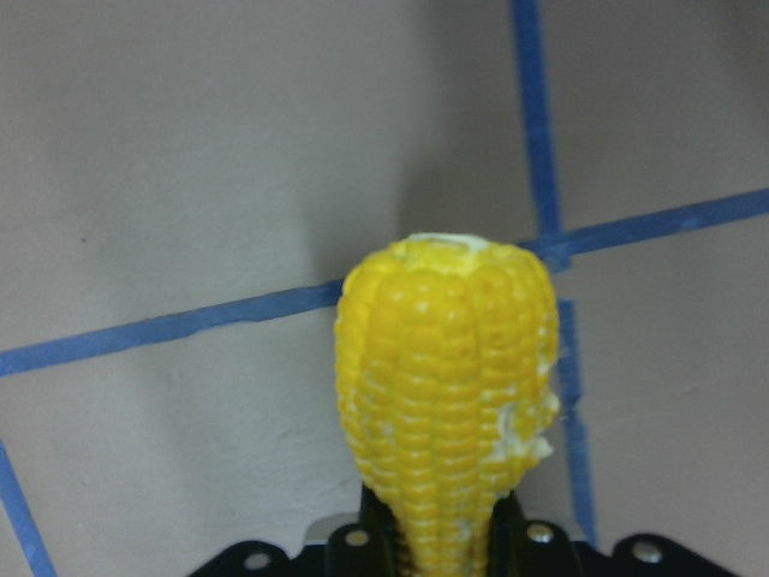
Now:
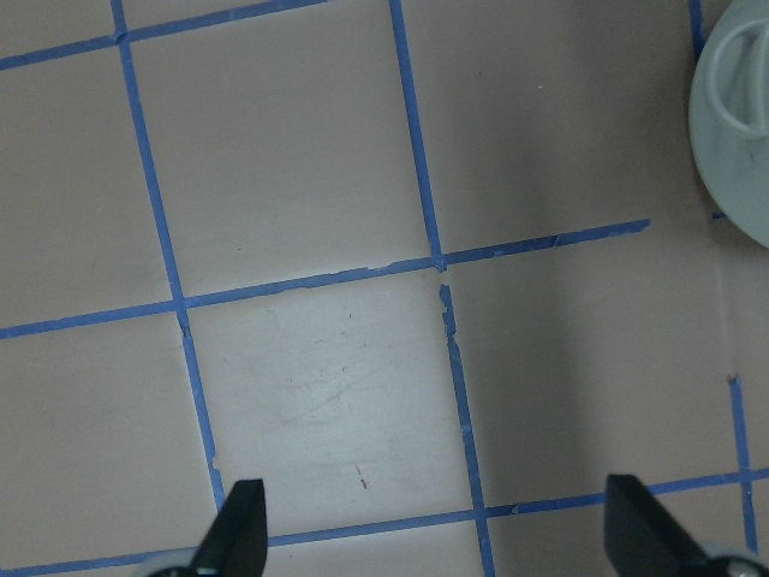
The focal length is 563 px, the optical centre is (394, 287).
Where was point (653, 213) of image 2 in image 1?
out of view
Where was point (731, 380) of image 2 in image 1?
out of view
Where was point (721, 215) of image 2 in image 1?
out of view
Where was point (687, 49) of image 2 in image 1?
out of view
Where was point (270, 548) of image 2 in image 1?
out of view
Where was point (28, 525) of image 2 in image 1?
out of view
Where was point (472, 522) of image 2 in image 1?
out of view
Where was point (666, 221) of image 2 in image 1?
out of view
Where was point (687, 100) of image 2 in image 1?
out of view
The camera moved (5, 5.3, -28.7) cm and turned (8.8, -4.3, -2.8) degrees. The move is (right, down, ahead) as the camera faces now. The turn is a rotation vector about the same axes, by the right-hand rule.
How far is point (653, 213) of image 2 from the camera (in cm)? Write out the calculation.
In image 1: out of view, so can't triangulate
Depth: about 48.1 cm
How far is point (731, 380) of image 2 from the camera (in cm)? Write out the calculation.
In image 1: out of view, so can't triangulate
Depth: about 49.7 cm
